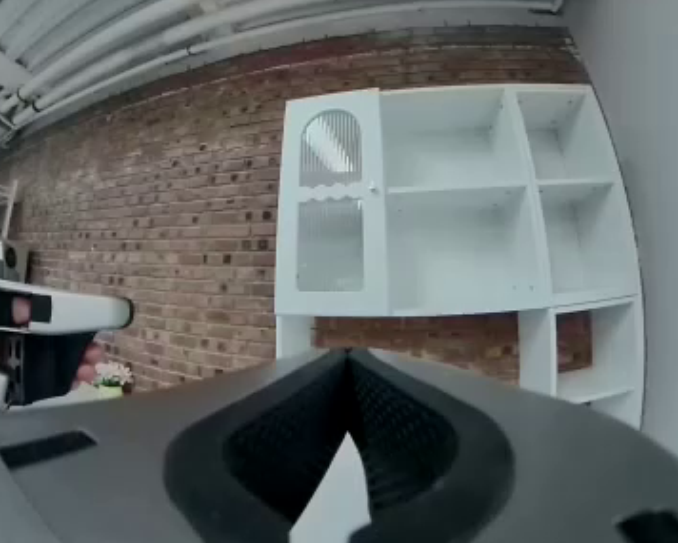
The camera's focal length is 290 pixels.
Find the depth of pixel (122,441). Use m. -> 0.054
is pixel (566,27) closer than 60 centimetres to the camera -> no
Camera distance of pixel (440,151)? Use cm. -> 91.8
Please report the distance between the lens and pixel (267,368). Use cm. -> 10.0
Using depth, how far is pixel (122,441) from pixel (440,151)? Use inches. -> 41.8
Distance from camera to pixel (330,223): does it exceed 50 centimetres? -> yes
